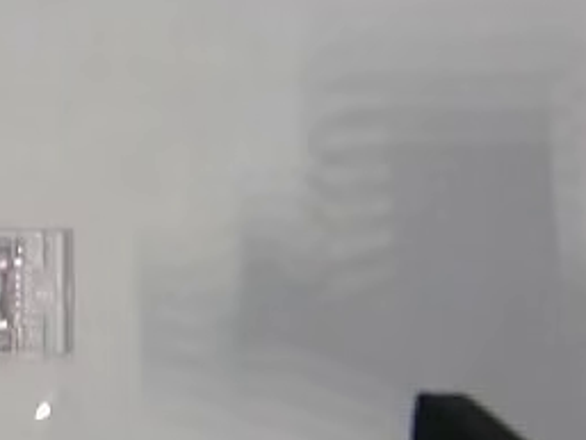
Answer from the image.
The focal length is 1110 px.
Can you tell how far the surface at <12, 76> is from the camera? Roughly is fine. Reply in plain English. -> It's roughly 13 in from the lens.
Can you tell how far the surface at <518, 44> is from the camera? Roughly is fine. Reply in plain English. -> It's roughly 14 in from the lens.
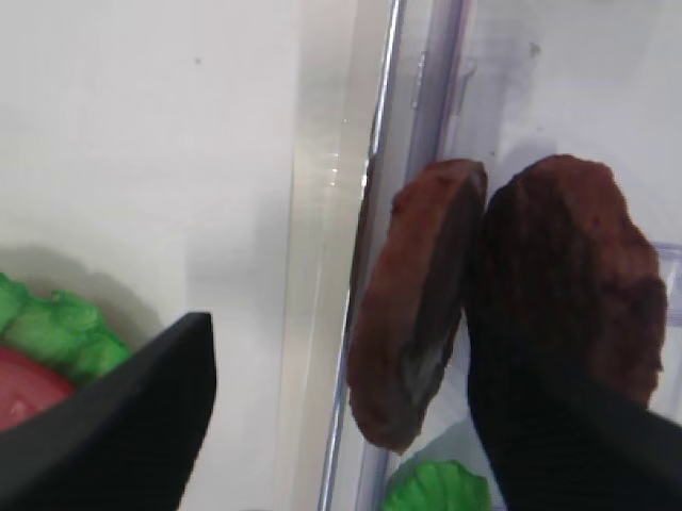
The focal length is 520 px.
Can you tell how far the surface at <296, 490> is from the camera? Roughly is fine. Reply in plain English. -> It's roughly 9 in from the lens.
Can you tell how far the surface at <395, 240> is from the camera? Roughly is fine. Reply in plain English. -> It's roughly 5 in from the lens.
